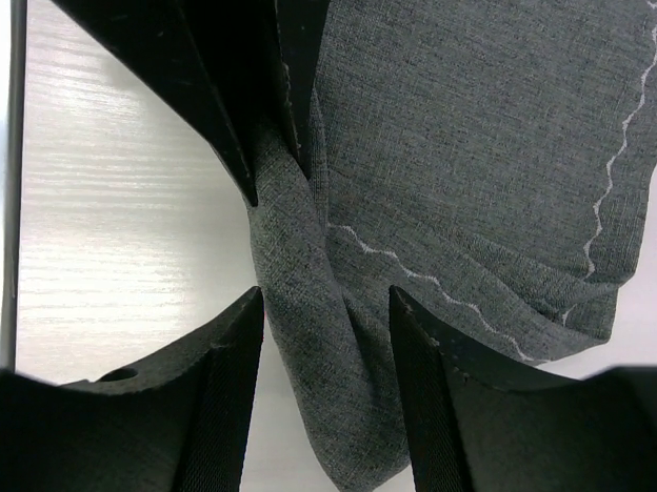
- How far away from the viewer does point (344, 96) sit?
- about 19.5 centimetres
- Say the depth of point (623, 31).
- about 22.3 centimetres
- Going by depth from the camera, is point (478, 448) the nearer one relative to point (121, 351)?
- yes
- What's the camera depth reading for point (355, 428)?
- about 17.7 centimetres
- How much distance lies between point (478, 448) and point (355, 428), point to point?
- about 12.7 centimetres
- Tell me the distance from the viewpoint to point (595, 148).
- about 22.6 centimetres
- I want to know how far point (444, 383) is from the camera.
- about 7.9 centimetres
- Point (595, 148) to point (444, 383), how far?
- about 21.0 centimetres
